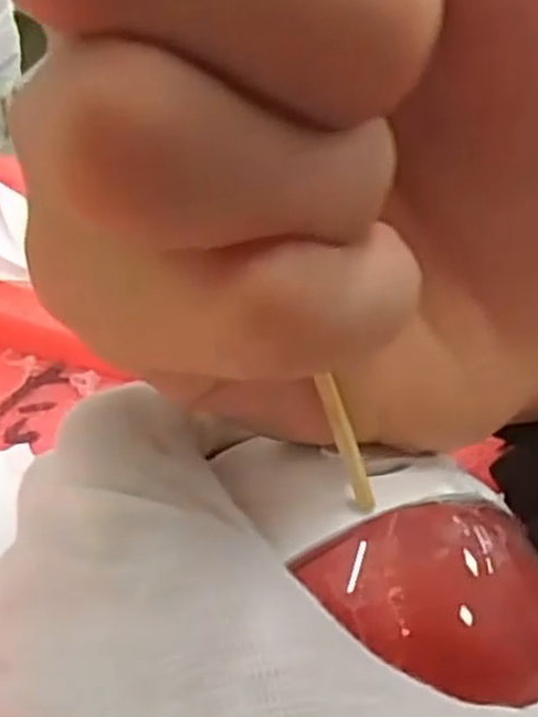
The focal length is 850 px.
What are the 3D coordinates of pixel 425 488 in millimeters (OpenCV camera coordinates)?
(23, 21, 134)

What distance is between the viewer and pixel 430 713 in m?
0.11

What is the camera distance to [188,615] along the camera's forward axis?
0.10 metres

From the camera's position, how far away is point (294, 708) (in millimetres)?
92

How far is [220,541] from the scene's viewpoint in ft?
0.36

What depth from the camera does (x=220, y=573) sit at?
104mm

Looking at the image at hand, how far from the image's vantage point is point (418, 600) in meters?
0.14

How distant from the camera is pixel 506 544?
15.1 centimetres

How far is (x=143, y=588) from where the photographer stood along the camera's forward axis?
102 mm

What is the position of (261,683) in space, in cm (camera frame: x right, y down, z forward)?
(-0.1, 3.7, 9.2)

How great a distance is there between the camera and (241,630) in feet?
0.32
